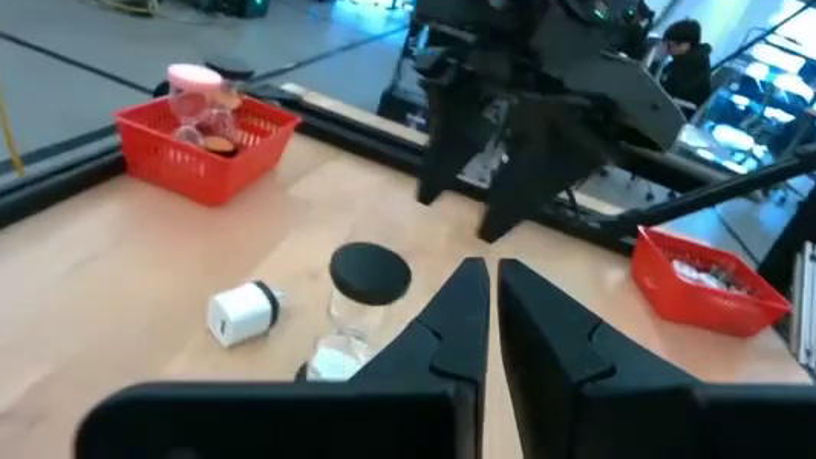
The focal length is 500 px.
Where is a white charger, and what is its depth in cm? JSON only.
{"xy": [242, 312], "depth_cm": 30.9}
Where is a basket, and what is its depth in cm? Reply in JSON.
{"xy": [727, 312], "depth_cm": 53.4}
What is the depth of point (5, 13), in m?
2.752
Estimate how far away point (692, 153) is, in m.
1.014
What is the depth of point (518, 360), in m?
0.086
